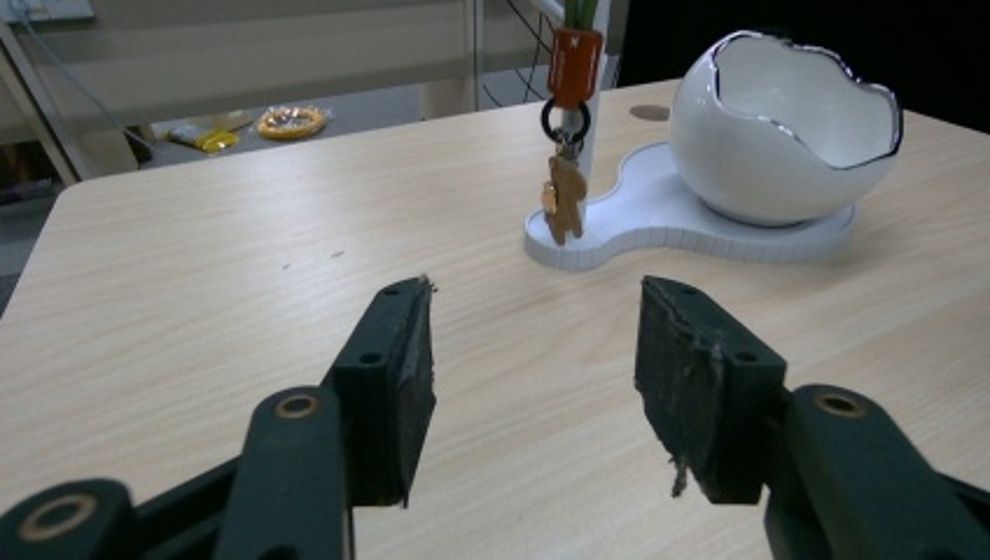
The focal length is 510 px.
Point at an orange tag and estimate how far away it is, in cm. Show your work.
Pixel: (573, 75)
Opposite edges: (552, 66), (596, 72)
Span in the image = sqrt((596 - 552)^2 + (72 - 66)^2) = 44 px
Actual span: about 2.2 cm
Depth = focal length * actual span / span in the image = 510 * 2.2 / 44 = 25.5 cm
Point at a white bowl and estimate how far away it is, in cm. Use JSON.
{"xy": [764, 99], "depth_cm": 36.5}
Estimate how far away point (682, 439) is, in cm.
8.3
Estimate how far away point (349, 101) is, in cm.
242.3
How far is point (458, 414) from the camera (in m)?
0.234
